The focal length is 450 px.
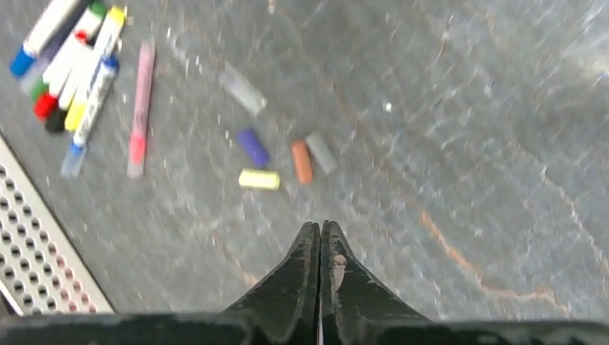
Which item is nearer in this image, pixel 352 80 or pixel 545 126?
pixel 545 126

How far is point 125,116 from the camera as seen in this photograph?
397 mm

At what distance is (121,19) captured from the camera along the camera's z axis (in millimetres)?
360

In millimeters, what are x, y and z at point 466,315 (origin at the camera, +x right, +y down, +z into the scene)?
(124, 109, 336)

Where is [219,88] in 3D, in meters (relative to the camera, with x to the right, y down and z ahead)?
(-0.065, -0.065, 0.352)

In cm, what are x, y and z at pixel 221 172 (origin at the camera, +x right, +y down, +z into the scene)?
(-6.8, 0.0, 37.8)

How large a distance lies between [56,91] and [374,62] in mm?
281

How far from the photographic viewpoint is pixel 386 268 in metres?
0.35

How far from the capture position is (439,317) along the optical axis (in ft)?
1.13

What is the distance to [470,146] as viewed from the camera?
0.965ft

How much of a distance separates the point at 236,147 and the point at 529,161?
21.6 cm

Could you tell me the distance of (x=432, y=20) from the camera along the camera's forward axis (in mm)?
278

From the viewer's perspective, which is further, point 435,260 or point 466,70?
point 435,260

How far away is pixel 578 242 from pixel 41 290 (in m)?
0.46

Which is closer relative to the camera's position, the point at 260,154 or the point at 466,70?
the point at 466,70

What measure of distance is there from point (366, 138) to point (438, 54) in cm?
7.5

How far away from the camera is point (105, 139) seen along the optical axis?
1.359 feet

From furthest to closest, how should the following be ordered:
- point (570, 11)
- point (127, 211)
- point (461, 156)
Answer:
point (127, 211), point (461, 156), point (570, 11)

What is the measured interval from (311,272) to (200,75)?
0.932 feet

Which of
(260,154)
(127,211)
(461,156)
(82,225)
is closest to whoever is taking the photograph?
(461,156)

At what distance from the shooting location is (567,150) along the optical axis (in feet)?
0.89

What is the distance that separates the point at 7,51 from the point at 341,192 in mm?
335

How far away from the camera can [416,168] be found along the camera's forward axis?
12.33 inches
